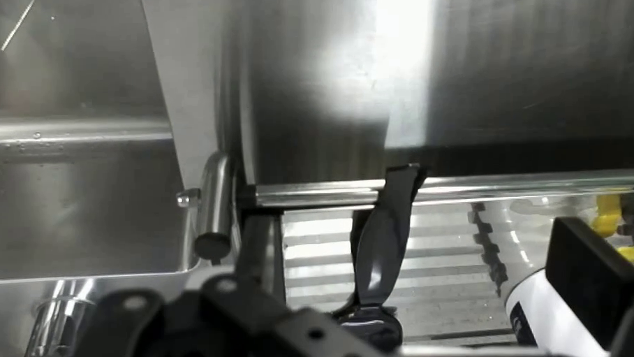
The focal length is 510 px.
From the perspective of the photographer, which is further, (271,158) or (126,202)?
(126,202)

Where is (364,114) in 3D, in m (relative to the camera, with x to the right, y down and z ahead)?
(0.027, -0.036, 0.291)

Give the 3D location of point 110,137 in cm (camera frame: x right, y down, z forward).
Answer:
(-18.5, -3.7, 45.9)

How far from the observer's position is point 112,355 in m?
0.091

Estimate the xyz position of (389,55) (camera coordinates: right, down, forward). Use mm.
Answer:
(37, -63, 264)

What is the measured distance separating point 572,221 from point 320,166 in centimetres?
18.2

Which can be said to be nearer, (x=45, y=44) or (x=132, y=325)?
(x=132, y=325)

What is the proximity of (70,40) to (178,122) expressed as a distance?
0.195 meters

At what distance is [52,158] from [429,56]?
0.341 metres

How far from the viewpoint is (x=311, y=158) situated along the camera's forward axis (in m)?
0.311

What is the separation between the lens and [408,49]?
0.263 metres

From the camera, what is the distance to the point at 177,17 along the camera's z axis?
23.8 cm

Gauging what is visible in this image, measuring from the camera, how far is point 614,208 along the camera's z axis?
0.301 meters

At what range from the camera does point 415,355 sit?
0.094 meters

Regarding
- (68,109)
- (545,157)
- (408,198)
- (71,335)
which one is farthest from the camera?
(68,109)

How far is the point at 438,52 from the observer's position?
0.267 metres

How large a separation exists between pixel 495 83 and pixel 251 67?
134mm

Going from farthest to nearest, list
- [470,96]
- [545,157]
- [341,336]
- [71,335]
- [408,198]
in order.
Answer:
[71,335], [545,157], [470,96], [408,198], [341,336]

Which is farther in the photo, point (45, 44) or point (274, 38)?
point (45, 44)

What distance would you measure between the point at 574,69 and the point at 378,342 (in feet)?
0.650

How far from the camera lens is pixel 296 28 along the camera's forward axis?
249mm

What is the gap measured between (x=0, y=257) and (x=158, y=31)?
0.256m

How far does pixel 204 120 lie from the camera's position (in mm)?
284
